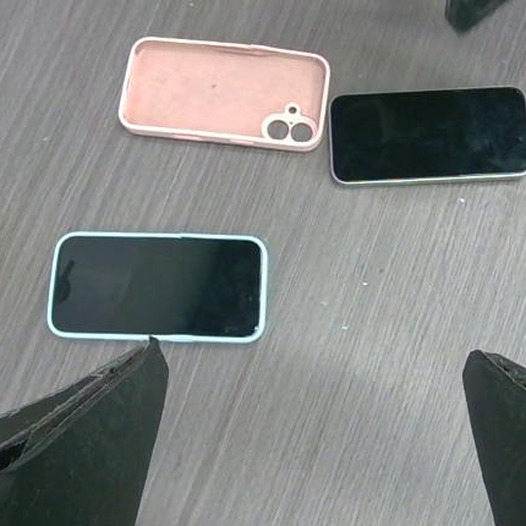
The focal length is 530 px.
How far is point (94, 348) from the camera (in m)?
0.37
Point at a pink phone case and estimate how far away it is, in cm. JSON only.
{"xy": [219, 92], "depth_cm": 39.8}
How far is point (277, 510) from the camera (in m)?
0.36
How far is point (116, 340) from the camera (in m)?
0.38
